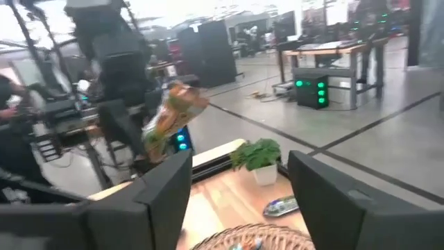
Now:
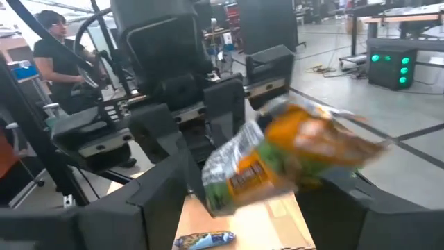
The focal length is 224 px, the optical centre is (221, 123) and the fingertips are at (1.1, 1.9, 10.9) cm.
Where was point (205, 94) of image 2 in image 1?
[145, 96]
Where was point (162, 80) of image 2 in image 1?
[119, 87]
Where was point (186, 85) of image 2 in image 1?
[134, 91]
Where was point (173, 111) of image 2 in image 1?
[126, 106]
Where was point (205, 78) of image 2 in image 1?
[146, 89]
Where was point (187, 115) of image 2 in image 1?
[134, 110]
